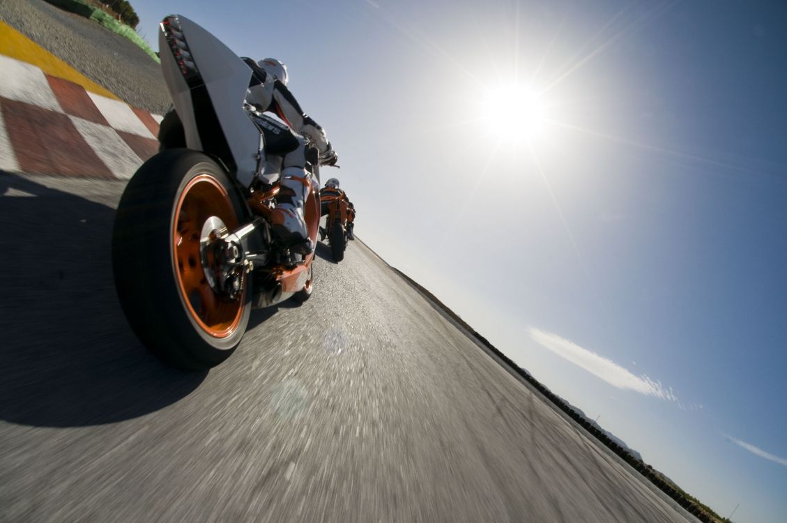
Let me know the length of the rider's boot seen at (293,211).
0.35 m.
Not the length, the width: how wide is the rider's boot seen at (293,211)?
0.13 m.
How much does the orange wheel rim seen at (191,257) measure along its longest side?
0.50 m.
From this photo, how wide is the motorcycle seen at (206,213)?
0.64 m.
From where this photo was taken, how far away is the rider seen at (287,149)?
1.81 m.
